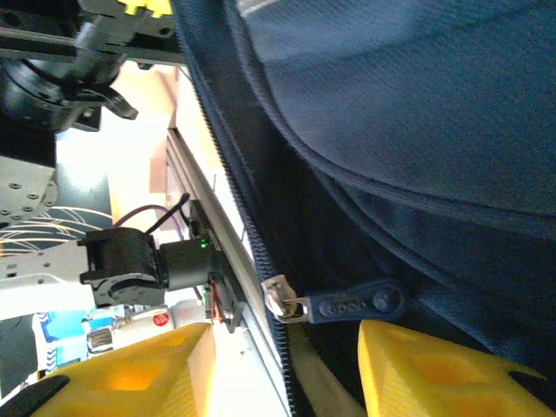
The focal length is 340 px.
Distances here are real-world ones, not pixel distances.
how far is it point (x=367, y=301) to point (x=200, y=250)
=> 14.2 inches
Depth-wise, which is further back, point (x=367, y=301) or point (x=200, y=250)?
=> point (x=200, y=250)
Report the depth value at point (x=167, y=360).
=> 2.7 inches
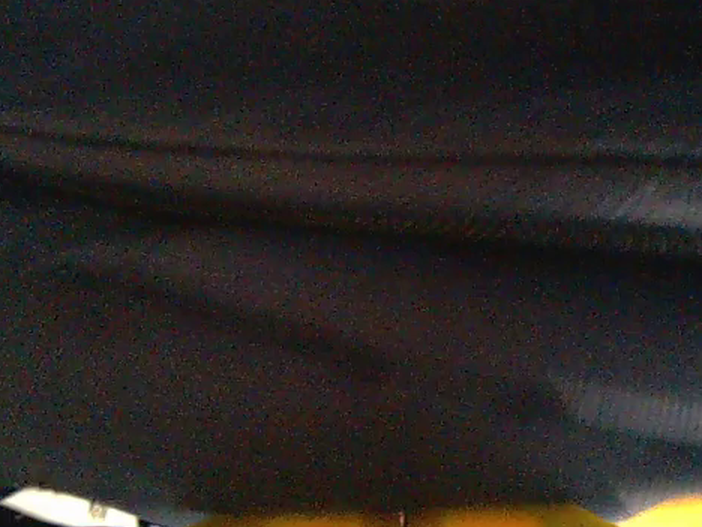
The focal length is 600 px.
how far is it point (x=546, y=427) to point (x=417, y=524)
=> 0.7 inches
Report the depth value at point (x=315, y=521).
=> 2.8 inches
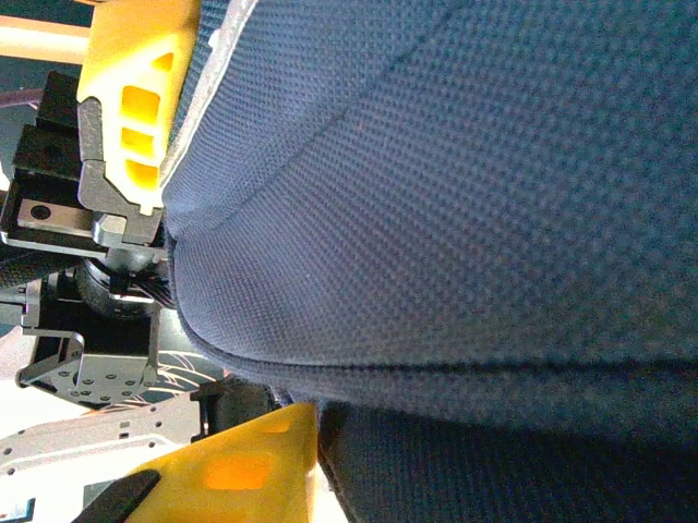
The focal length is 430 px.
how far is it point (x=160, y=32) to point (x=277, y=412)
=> 3.9 inches
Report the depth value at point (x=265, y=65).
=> 3.0 inches
